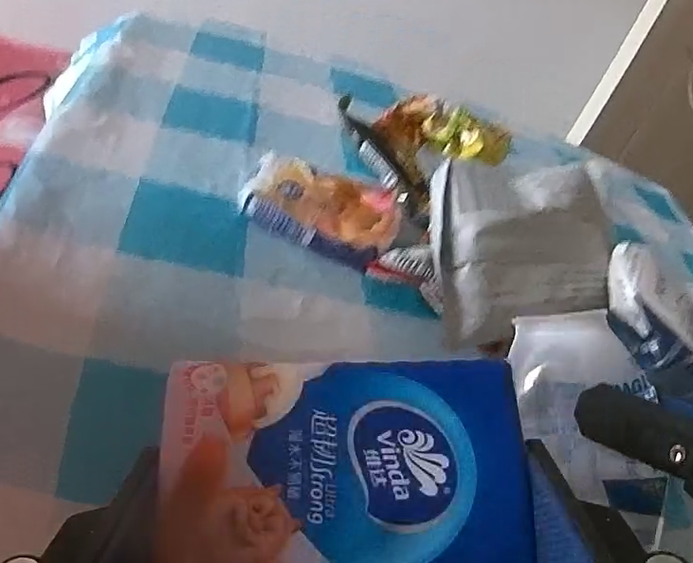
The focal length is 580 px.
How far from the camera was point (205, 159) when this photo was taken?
30.1 cm

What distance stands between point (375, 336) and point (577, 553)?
17.7cm

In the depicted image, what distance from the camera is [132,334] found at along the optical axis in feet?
0.67

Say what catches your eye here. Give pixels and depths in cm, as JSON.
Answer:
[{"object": "blue tissue pack", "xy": [352, 491], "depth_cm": 10.2}]

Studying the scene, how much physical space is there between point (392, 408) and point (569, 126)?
1714 millimetres

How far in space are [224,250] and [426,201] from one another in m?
0.13

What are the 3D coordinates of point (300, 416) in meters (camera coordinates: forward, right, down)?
(0.111, -0.009, 0.026)

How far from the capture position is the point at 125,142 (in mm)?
286

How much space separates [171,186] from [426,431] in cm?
20.9

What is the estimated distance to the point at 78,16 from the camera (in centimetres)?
130.1

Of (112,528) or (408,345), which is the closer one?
(112,528)

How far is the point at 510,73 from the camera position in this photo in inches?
59.16

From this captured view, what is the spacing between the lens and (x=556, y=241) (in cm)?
26.7

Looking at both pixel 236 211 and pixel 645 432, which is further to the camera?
pixel 236 211

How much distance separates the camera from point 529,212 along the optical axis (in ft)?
0.85

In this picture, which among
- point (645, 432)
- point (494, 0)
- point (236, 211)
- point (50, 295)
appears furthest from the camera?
point (494, 0)

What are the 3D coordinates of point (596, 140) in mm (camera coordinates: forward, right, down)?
(1188, 556, -317)

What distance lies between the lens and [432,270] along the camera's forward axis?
0.26 meters
